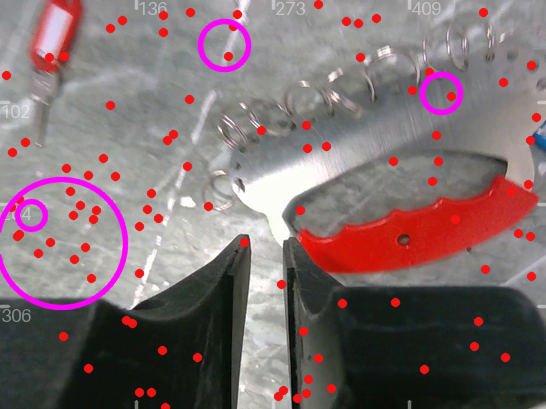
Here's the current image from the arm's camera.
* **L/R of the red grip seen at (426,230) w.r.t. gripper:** Right
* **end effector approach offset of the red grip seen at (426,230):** 1.0 cm
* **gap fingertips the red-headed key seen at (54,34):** 17.6 cm
